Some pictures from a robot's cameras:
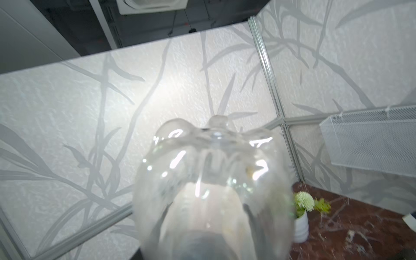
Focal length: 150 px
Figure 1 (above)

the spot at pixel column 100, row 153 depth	552 millimetres.
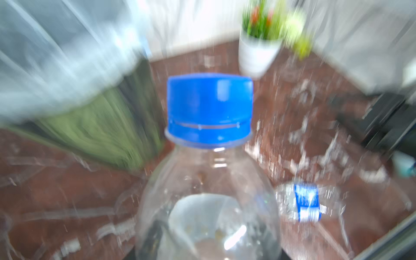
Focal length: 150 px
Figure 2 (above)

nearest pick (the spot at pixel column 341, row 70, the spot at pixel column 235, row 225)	The spot at pixel column 235, row 225.
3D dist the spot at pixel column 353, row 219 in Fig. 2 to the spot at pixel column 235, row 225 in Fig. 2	410 millimetres.
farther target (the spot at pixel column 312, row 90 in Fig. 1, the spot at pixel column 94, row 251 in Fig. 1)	The spot at pixel column 312, row 90 in Fig. 1.
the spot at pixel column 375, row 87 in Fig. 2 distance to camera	495 millimetres.
